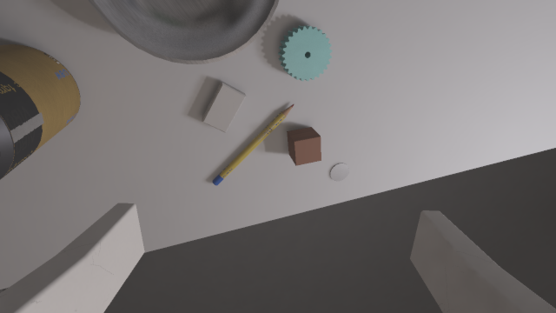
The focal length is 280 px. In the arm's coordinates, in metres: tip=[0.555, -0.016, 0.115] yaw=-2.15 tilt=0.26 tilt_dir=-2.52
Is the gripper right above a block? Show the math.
Block: at (223, 107)
Where the gripper would land: (231, 97)
Gap right in the image ~ -0.008 m
Gap up in the image ~ -0.010 m
Image right, in the arm's axes = (cos(yaw), sin(yaw)) = (cos(-2.15), sin(-2.15)) = (-0.547, -0.837)
Image up, in the arm's axes = (-sin(yaw), cos(yaw)) = (0.837, -0.547)
Move = gap right * image right + gap up * image up = -0.008 * (-0.547, -0.837) + (-0.010) * (0.837, -0.547) = (-0.004, 0.012) m
Target = tip + move = (0.555, -0.016) + (-0.004, 0.012) = (0.551, -0.004) m
Distance to move = sqrt((-0.004)**2 + 0.012**2) = 0.013 m
Lined up (within 0.02 m)? 0.013 < 0.02, so yes
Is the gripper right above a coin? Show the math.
Coin: at (339, 171)
Where the gripper would land: (231, 97)
Gap right in the image ~ 0.129 m
Gap up in the image ~ -0.104 m
Image right, in the arm's axes = (cos(yaw), sin(yaw)) = (cos(-2.15), sin(-2.15)) = (-0.547, -0.837)
Image up, in the arm's axes = (-sin(yaw), cos(yaw)) = (0.837, -0.547)
Move = gap right * image right + gap up * image up = 0.129 * (-0.547, -0.837) + (-0.104) * (0.837, -0.547) = (-0.158, -0.051) m
Target = tip + move = (0.555, -0.016) + (-0.158, -0.051) = (0.397, -0.067) m
Distance to move = sqrt((-0.158)**2 + (-0.051)**2) = 0.166 m
Lined up (within 0.02 m)? 0.166 >= 0.02, so no
